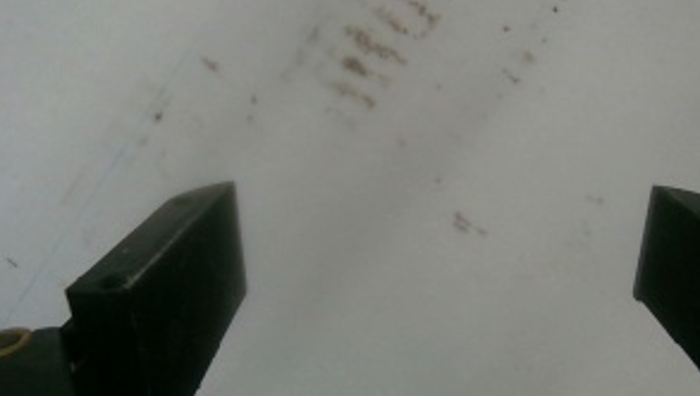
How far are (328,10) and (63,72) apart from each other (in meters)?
0.115

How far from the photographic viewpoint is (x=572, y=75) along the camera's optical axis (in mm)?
210

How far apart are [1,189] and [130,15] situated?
0.312 feet

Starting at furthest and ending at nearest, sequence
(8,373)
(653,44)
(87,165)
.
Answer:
1. (87,165)
2. (653,44)
3. (8,373)

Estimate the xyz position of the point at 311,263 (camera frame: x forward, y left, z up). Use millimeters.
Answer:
(229, 16, -29)

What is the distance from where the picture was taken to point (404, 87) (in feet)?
0.709

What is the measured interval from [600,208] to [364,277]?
10.7 centimetres

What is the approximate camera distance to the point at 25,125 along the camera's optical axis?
23.2cm

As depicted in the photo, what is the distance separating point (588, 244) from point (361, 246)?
0.324 ft

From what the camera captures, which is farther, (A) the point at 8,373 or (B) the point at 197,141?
(B) the point at 197,141

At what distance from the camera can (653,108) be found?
0.209m

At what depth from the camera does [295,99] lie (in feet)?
0.723

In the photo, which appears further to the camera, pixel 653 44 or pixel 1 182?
pixel 1 182

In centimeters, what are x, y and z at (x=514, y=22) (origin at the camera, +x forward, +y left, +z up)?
(20.9, -6.8, 7.3)

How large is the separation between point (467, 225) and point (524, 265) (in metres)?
0.031

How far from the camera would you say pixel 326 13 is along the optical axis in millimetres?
215

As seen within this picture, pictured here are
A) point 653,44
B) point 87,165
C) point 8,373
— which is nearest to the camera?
point 8,373

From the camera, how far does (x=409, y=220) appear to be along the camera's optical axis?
22.3 centimetres

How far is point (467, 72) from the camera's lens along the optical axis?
0.214m

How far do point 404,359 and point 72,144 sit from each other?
17.2cm

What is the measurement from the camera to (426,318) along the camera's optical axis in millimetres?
228

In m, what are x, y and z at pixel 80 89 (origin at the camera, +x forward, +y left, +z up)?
(0.228, 0.114, 0.046)
